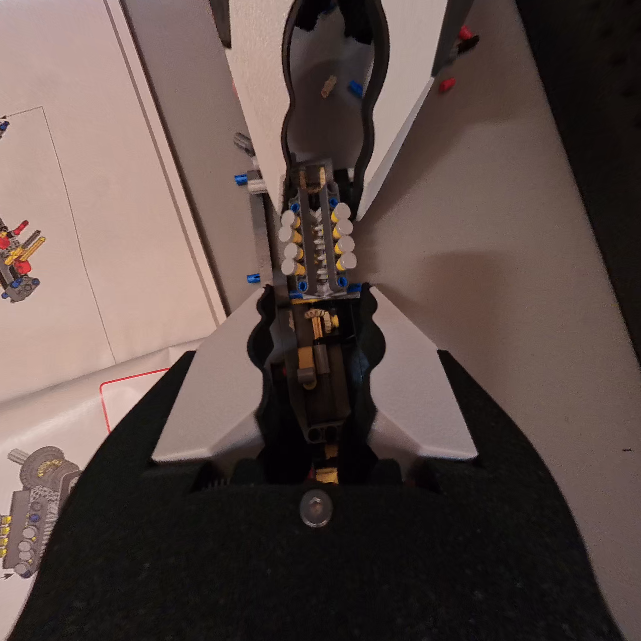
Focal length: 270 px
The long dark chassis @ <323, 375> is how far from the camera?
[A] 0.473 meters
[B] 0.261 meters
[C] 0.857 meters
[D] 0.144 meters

D

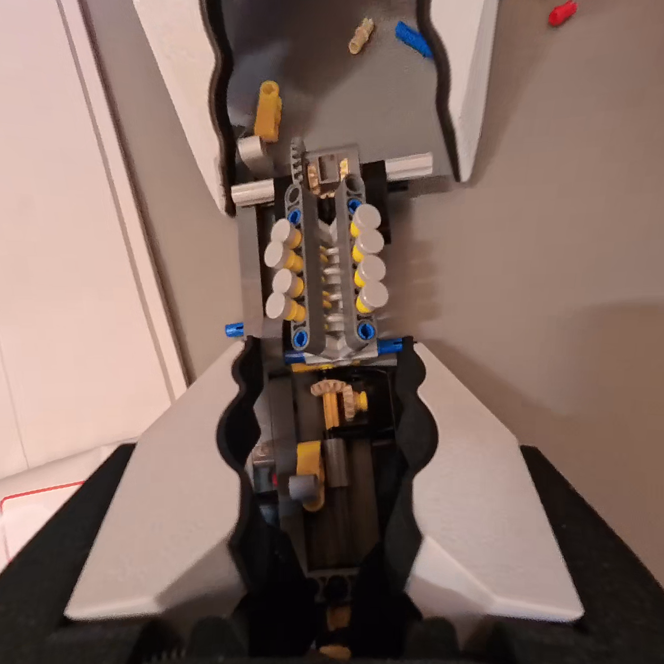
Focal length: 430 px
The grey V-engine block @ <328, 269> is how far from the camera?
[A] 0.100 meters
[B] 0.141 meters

B

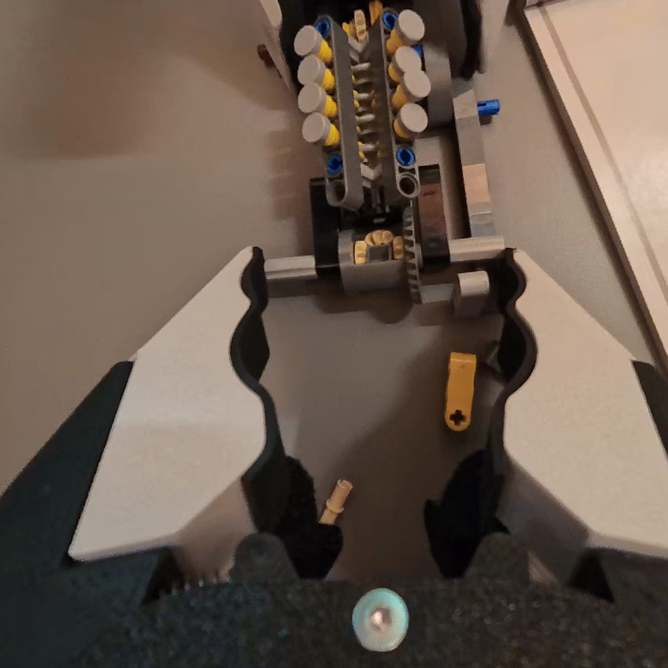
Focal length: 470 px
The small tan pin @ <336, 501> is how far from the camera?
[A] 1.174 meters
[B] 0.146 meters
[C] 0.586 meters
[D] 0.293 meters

B

